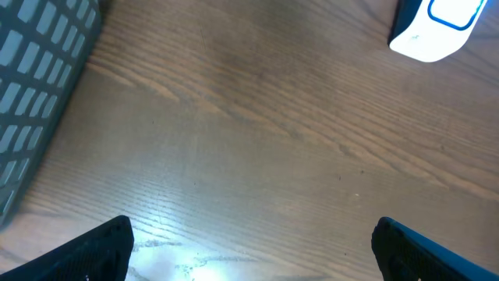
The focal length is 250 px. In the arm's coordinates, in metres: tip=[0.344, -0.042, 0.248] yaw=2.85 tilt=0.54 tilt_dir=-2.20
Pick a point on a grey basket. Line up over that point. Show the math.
Grey basket: at (49, 28)
Going straight down, the gripper lands at: (213, 173)
Offset right in the picture ≈ -0.150 m
Offset up in the picture ≈ 0.135 m
Picture right, in the arm's axes = (cos(yaw), sin(yaw)) = (cos(2.85), sin(2.85)) = (-0.958, 0.287)
Picture up, in the arm's axes = (-sin(yaw), cos(yaw)) = (-0.287, -0.958)
Move = offset right * picture right + offset up * picture up = -0.150 * (-0.958, 0.287) + 0.135 * (-0.287, -0.958) = (0.105, -0.172) m
Goal = tip + move = (0.344, -0.042) + (0.105, -0.172) = (0.449, -0.214) m
Length of the move = sqrt(0.105^2 + (-0.172)^2) = 0.202 m
Lined up already (within 0.02 m)? 0.202 >= 0.02, so no
